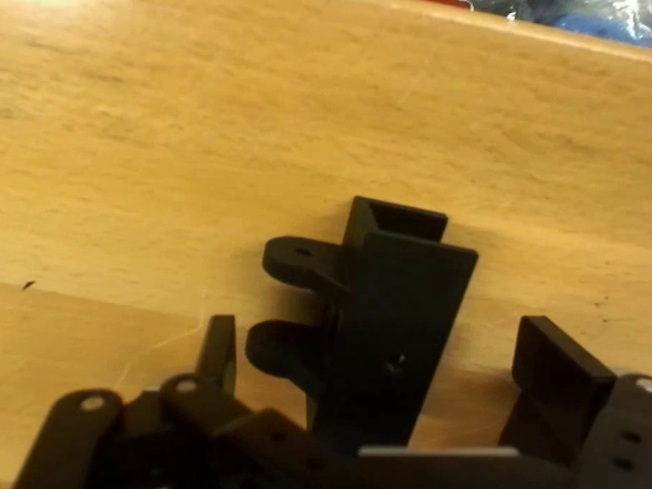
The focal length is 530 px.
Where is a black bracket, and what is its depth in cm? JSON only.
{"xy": [388, 278], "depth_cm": 14.4}
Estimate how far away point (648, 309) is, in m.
0.183
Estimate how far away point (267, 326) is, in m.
0.182
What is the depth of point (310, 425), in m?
0.170
